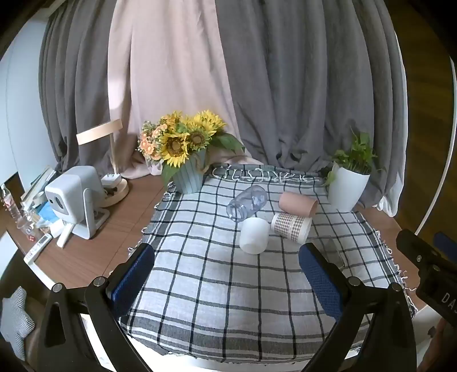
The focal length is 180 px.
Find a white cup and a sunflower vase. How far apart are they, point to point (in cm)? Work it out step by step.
White cup: pixel (254, 235), depth ≈ 36.4 cm
Sunflower vase: pixel (188, 176), depth ≈ 55.0 cm
Difference across the image ≈ 23.1 cm
Depth difference = 55.0 - 36.4 = 18.6 cm
Distance = √(difference across the image² + depth difference²) = √(23.1² + 18.6²) = 29.7 cm
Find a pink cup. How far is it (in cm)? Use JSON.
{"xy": [298, 204], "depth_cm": 45.7}
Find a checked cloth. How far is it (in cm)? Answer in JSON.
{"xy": [217, 289], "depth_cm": 30.9}
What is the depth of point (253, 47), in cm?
39.7
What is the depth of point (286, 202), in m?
0.483
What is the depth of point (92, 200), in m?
0.388
